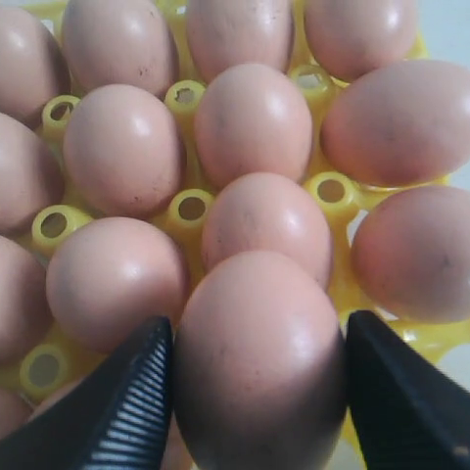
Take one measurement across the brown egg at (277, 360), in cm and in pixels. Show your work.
Physical size ≈ 3.7 cm
Edge pixels: (173, 360), (343, 360)
Apparent size = 343 - 173 = 170 px
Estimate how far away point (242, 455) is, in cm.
9.4
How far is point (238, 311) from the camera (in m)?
0.10
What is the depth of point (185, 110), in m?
0.18
